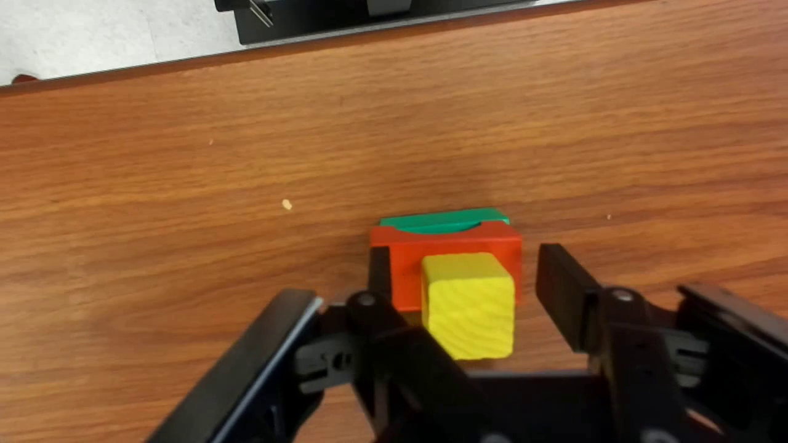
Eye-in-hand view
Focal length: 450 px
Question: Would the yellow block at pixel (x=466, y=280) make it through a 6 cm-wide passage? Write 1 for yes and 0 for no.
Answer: 1

